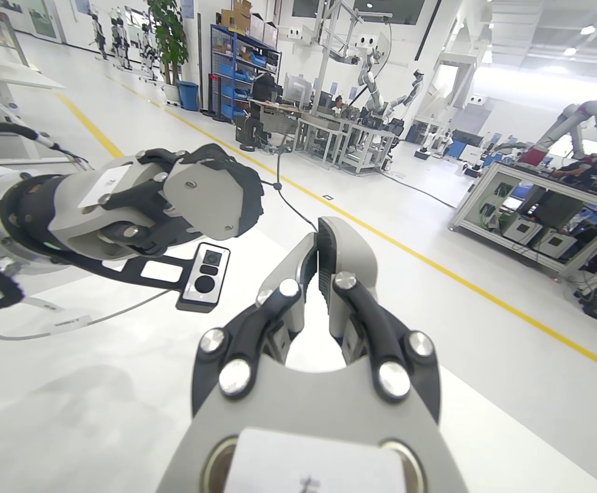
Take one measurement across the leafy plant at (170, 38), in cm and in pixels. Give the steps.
True span ~ 54.2 cm
Edges: (156, 42), (184, 35)
Span in pixels = sqrt((184 - 156)**2 + (42 - 35)**2) = 29 px
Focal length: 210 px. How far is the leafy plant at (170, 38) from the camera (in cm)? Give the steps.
Depth = focal length * true span / span in pixels = 210 * 54.2 / 29 = 392.5 cm
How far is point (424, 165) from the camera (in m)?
5.65
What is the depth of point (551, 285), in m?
2.20
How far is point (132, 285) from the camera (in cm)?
37.8
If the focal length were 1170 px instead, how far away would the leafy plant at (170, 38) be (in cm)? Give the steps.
Depth = focal length * true span / span in pixels = 1170 * 54.2 / 29 = 2186.7 cm
